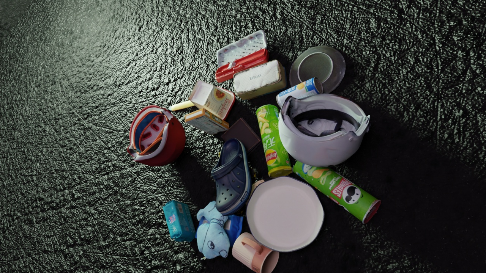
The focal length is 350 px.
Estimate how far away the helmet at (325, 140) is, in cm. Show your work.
Edge pixels: (278, 126), (369, 126)
Actual size parallel to the image plane ≈ 23.9 cm
Apparent size = 369 - 278 = 91 px
Distance from the camera = focal length × actual size / apparent size = 350 × 23.9 / 91 = 91.9 cm
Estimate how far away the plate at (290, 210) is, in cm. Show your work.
Edge pixels: (246, 214), (324, 214)
Actual size parallel to the image plane ≈ 21.1 cm
Apparent size = 324 - 246 = 78 px
Distance from the camera = focal length × actual size / apparent size = 350 × 21.1 / 78 = 94.7 cm
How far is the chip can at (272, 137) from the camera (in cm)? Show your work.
Edge pixels: (266, 104), (281, 176)
Actual size parallel to the image plane ≈ 22.0 cm
Apparent size = √((281 - 266)² + (176 - 104)²) = 74 px
Distance from the camera = focal length × actual size / apparent size = 350 × 22.0 / 74 = 104.1 cm
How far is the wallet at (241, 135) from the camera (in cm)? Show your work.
Edge pixels: (231, 126), (253, 149)
Actual size parallel to the image plane ≈ 10.5 cm
Apparent size = √((253 - 231)² + (149 - 126)²) = 32 px
Distance from the camera = focal length × actual size / apparent size = 350 × 10.5 / 32 = 114.8 cm
